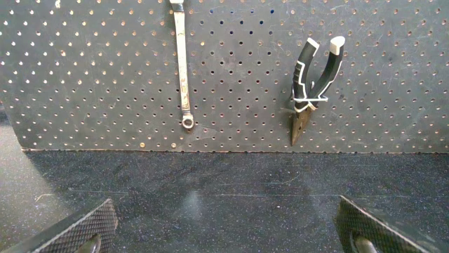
**Find the pegboard and give the pixel. (Use 'null' if it's out of view.)**
(83, 77)

**Point to a long silver wrench, then give the depth in centimetres. (Use 'null' if it's out of view.)**
(182, 63), 31.3 cm

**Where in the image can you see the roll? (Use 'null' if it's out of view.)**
null

